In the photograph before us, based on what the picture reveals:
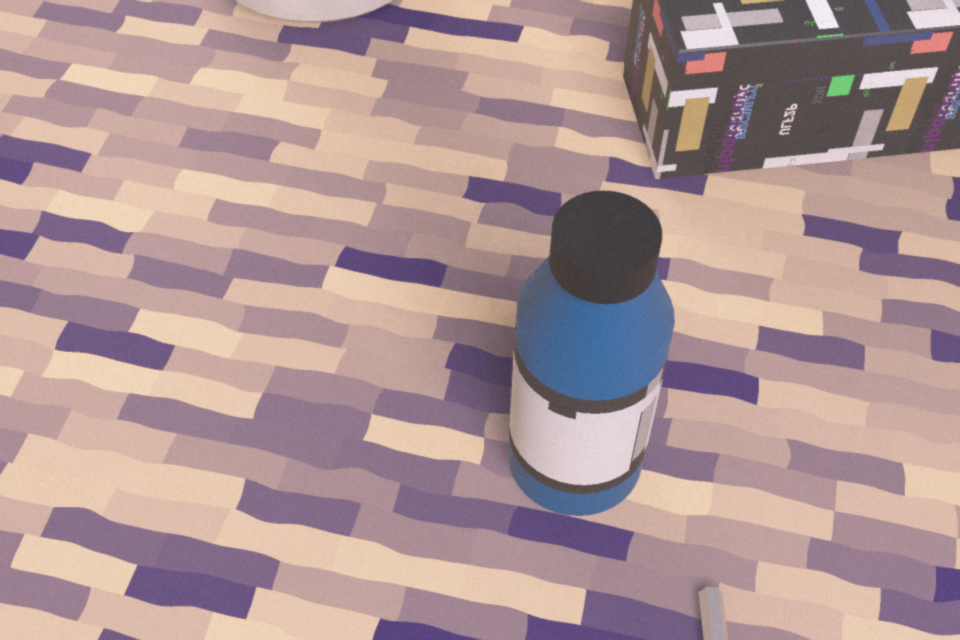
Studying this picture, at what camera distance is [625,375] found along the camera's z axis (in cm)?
35.1

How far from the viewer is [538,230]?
49.1 cm

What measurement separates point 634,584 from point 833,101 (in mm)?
211

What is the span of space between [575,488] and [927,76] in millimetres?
223

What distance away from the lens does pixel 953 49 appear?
18.64 inches

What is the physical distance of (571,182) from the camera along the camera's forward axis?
50.7 centimetres

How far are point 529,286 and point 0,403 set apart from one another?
0.670ft

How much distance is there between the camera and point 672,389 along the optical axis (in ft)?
1.463

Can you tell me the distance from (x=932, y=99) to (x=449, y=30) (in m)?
0.211

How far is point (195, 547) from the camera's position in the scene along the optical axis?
0.406 meters

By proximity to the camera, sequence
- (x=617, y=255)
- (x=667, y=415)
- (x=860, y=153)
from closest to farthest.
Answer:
(x=617, y=255) → (x=667, y=415) → (x=860, y=153)

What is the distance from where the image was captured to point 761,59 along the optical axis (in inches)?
18.23

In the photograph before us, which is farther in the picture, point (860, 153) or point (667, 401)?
point (860, 153)

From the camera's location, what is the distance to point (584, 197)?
13.47 inches

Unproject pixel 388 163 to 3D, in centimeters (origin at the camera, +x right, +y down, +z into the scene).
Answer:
(-3.8, -6.5, 51.2)

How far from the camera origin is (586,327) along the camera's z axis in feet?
1.123

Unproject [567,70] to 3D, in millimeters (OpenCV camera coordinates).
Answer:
(39, -110, 548)

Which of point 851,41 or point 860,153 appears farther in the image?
point 860,153

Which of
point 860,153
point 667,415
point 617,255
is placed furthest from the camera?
point 860,153

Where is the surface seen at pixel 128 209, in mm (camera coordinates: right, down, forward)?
(-140, -44, 495)

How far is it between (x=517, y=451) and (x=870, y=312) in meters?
0.156

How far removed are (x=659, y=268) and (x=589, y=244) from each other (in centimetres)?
15.4
